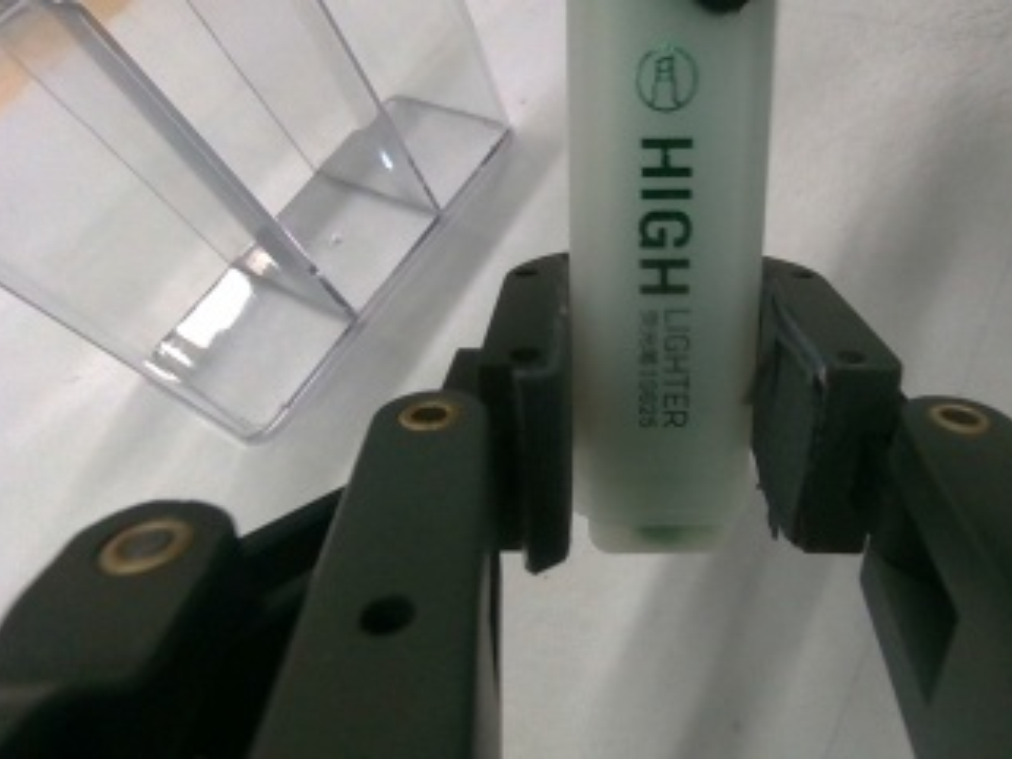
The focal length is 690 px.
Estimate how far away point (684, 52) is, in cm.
7.9
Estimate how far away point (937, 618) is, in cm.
7.1
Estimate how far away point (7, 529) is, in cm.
18.3
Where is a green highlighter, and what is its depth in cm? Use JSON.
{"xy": [668, 55], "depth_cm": 8.0}
